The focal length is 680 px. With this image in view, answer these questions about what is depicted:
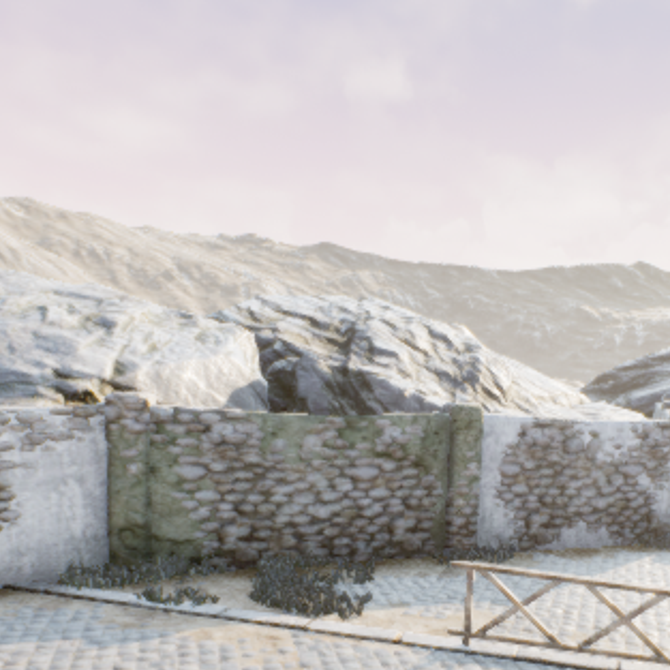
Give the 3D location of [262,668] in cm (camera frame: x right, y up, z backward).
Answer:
(-96, -431, -853)

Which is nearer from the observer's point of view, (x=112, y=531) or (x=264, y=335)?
(x=112, y=531)

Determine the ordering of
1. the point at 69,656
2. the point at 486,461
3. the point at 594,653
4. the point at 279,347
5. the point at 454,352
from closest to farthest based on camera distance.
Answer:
the point at 594,653, the point at 69,656, the point at 486,461, the point at 279,347, the point at 454,352

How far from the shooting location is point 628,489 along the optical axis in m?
14.7

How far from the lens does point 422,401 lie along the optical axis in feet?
53.4

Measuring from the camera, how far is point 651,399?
27.5m

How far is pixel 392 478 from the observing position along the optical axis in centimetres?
1362

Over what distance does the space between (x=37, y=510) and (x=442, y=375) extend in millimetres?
12931

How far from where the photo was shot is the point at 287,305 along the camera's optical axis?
25.8 m

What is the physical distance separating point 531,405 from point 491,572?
548 inches

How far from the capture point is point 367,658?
874cm

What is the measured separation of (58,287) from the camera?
65.3 feet

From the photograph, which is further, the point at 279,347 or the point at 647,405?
the point at 647,405

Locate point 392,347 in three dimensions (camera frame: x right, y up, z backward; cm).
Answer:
(191, -51, -2211)

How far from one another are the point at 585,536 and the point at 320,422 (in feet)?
21.7

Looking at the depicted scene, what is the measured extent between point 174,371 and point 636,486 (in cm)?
1058

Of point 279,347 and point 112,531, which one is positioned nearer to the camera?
point 112,531

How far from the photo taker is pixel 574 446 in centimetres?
1444

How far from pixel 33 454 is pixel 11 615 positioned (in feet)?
8.79

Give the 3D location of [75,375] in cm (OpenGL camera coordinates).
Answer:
(-468, -92, -1406)

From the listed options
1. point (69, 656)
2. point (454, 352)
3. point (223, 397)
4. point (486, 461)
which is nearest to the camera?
point (69, 656)

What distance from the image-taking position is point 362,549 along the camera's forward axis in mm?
13445

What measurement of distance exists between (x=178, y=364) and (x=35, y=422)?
3.64 metres
